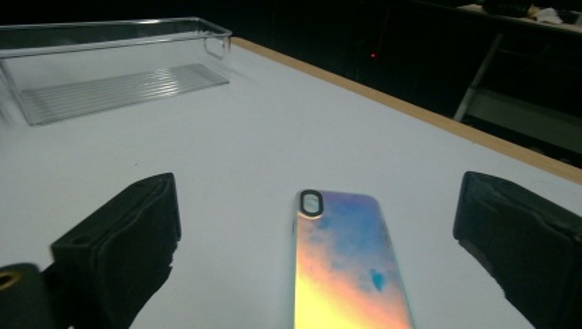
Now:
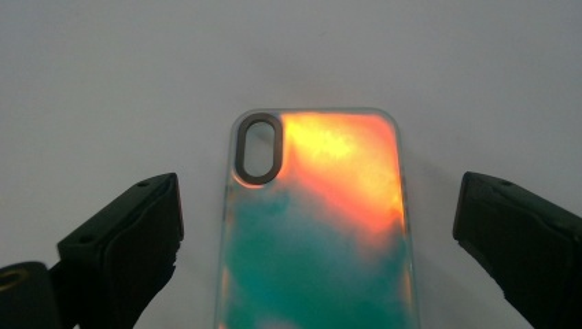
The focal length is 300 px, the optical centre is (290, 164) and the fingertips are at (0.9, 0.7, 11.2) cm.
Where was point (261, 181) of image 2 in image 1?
[314, 214]
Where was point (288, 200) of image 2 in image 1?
[330, 225]
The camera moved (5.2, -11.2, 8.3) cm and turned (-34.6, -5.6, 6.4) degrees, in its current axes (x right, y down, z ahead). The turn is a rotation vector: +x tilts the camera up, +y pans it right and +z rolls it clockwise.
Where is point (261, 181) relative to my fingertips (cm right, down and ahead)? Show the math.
Match in image 1: (314, 214)
Lens distortion: small
Without the rotation = (314, 214) rotated by (34.6, 5.6, -6.4) degrees = (343, 17)
Shift in y = 17 − 181 = -164 px
Pixels from centre = 17 − 164 = -147 px
Depth = (focal length × move down − pixels from centre × move ahead) ÷ shift = (300 × (-11.2) − (-147) × 8.3) ÷ (-164) = (-3360 − (-1220.1)) ÷ (-164) = -2139.9 ÷ (-164) = 13.0 cm
Right of the camera = (x − centre x) × depth ÷ focal length = (261 − 290) × 13.0 ÷ 300 = -1.3 cm
Down from the camera = (y − centre y) × depth ÷ focal length = (181 − 164) × 13.0 ÷ 300 = 0.7 cm
From the fingertips = (right, down, depth) − fingertips = (-1.3, 0.7, 13.0) − (0.9, 0.7, 11.2) = (-2.2, 0.0, 1.8) cm
Between the fingers? no
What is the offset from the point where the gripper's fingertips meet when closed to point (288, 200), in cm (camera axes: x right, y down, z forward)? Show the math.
Match in image 1: (330, 225)
Lens distortion: small
Without the rotation = (330, 225) rotated by (34.6, 5.6, -6.4) degrees = (361, 28)
Shift in y = 28 − 200 = -172 px
Pixels from centre = 28 − 164 = -136 px
Depth = (focal length × move down − pixels from centre × move ahead) ÷ shift = (300 × (-11.2) − (-136) × 8.3) ÷ (-172) = (-3360 − (-1128.8)) ÷ (-172) = -2231.2 ÷ (-172) = 13.0 cm
Right of the camera = (x − centre x) × depth ÷ focal length = (288 − 290) × 13.0 ÷ 300 = -0.1 cm
Down from the camera = (y − centre y) × depth ÷ focal length = (200 − 164) × 13.0 ÷ 300 = 1.6 cm
From the fingertips = (right, down, depth) − fingertips = (-0.1, 1.6, 13.0) − (0.9, 0.7, 11.2) = (-1.0, 0.9, 1.8) cm
Between the fingers? maybe
